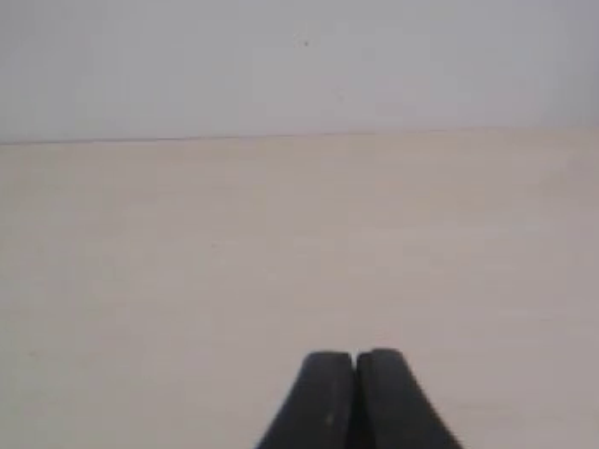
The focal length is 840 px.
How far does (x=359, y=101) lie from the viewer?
689 mm

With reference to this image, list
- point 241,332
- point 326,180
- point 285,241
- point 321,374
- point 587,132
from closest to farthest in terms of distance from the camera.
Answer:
point 321,374 < point 241,332 < point 285,241 < point 326,180 < point 587,132

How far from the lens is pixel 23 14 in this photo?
0.620 meters

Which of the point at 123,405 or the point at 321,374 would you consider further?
the point at 123,405

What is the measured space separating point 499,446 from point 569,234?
0.218 metres

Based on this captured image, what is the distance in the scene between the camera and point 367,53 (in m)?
0.665

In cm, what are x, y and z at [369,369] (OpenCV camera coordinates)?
(0.9, 1.9, 11.0)

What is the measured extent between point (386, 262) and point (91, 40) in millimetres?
284

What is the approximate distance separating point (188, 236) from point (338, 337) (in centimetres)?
14.3

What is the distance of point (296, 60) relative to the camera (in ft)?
2.171

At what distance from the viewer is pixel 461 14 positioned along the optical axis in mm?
652

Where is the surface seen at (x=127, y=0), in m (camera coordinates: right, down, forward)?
(-0.127, -0.165, 0.621)

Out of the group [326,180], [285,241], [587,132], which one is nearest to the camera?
[285,241]

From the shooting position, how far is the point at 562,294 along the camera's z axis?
50.9 cm

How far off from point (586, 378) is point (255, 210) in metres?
0.254

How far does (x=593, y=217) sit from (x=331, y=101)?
227 millimetres

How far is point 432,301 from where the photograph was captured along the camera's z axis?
0.500 metres

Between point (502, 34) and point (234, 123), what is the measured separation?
0.753 ft

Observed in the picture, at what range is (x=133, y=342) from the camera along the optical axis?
0.466 metres

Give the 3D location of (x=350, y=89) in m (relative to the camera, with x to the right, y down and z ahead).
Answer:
(0.042, -0.110, 0.682)

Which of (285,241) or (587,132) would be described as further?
(587,132)

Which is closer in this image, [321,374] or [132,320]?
[321,374]

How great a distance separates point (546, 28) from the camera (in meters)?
0.667
